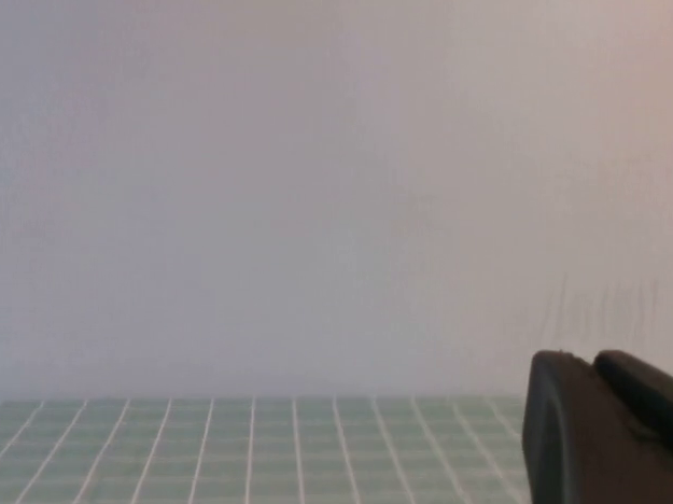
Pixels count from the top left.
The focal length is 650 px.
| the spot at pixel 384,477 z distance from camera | 609 mm |
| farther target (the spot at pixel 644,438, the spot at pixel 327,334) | the spot at pixel 327,334 |
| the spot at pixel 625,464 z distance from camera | 82 mm |
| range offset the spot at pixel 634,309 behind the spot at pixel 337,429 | 120 mm |
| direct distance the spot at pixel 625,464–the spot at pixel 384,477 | 559 mm |
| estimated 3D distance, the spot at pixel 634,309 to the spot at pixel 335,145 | 435 mm |
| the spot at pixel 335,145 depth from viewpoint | 742 mm |
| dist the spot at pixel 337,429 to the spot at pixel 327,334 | 124 mm |
